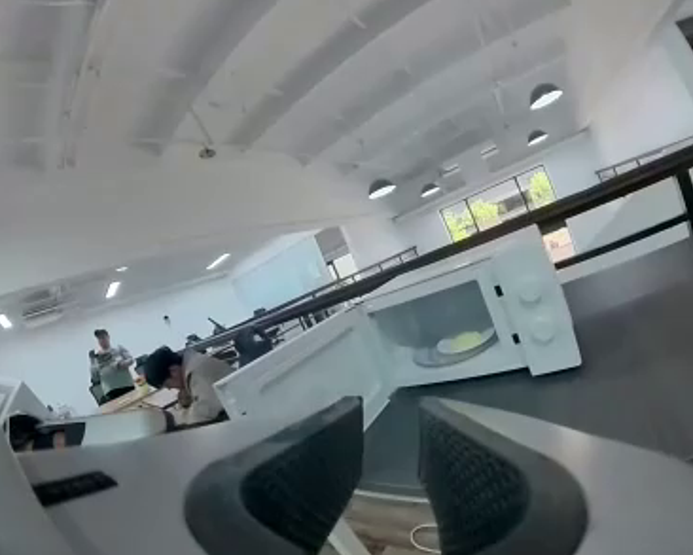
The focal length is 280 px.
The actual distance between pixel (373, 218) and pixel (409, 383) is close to 565.8 centimetres.
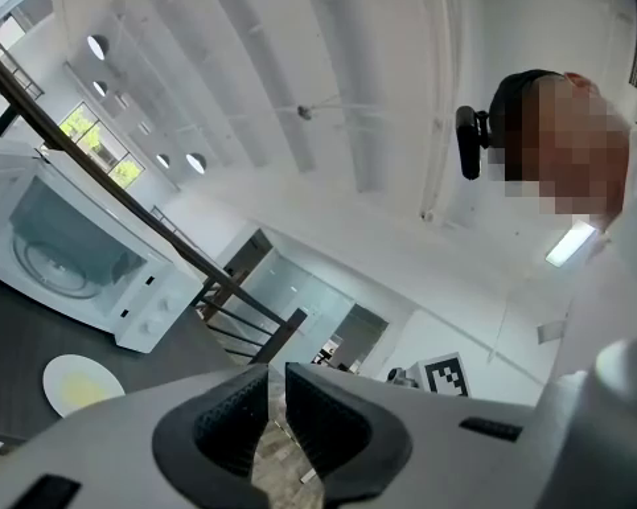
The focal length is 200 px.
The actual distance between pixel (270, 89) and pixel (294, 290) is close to 426.5 centimetres.
